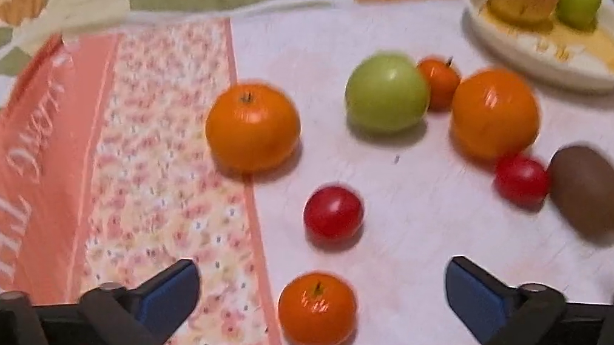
Looking at the picture, what's the actual width of the green apple at x=386, y=93? Answer: 2.1 inches.
gripper aperture needed for the small orange at x=252, y=128? Answer: 2.3 inches.
If I drew a straight line from the cream plate at x=602, y=60 to the green apple at x=386, y=93, how long would it be? Answer: 10.2 inches.
